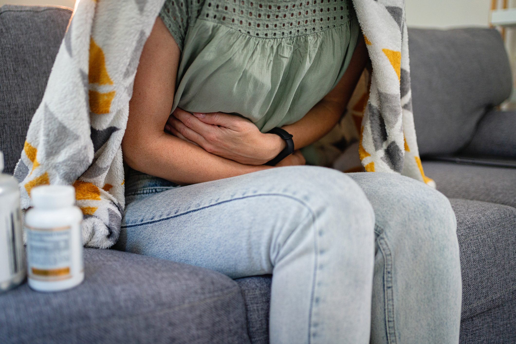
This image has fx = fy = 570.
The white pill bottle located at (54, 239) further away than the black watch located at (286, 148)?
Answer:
No
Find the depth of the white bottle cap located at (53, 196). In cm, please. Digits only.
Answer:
55.9
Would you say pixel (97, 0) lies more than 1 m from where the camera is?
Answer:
No
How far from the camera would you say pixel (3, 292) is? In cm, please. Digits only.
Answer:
57.6
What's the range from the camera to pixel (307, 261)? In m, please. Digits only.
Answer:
0.618
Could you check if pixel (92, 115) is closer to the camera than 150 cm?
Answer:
Yes
